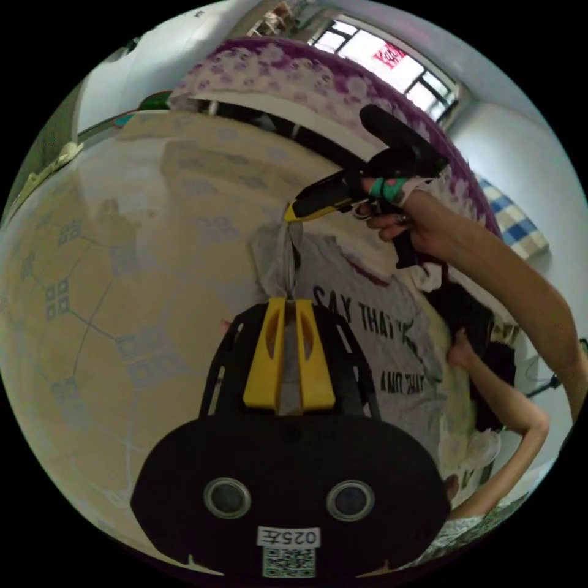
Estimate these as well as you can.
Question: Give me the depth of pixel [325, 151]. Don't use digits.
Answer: fifty-eight centimetres

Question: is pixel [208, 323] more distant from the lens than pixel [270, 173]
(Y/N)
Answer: N

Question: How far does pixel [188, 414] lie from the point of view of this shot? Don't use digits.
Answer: fifteen centimetres

